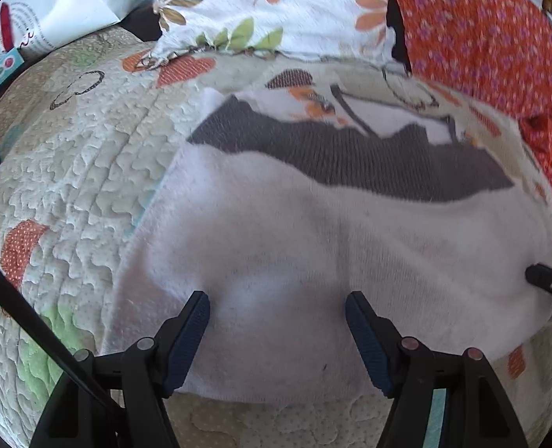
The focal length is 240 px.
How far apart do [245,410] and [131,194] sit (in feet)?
0.570

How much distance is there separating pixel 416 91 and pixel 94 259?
1.524 feet

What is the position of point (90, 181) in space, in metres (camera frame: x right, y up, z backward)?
(-0.168, 0.040, -0.168)

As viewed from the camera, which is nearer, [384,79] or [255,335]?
[255,335]

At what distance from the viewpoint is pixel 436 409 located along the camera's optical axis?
0.085 m

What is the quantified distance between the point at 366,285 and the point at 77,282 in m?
0.188

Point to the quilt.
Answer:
(66, 188)

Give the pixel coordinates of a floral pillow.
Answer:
[274, 8]

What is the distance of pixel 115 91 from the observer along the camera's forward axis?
242mm

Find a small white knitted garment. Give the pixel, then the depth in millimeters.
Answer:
[321,251], 128 millimeters

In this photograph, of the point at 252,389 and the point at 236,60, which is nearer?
the point at 252,389

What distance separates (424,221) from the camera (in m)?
0.145

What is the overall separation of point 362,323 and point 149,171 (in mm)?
194

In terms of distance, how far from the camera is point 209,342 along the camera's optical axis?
10.7 centimetres

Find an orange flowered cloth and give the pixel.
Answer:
(497, 47)

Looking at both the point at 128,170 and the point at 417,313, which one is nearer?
the point at 417,313

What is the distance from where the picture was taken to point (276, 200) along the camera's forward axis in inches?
5.56

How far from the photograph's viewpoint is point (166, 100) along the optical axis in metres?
0.238

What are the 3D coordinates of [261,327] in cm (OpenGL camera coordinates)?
(-0.7, -5.1, -11.2)

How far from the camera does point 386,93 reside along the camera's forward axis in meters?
0.281

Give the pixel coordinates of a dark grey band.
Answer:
(360, 161)

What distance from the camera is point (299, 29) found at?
10.86 inches
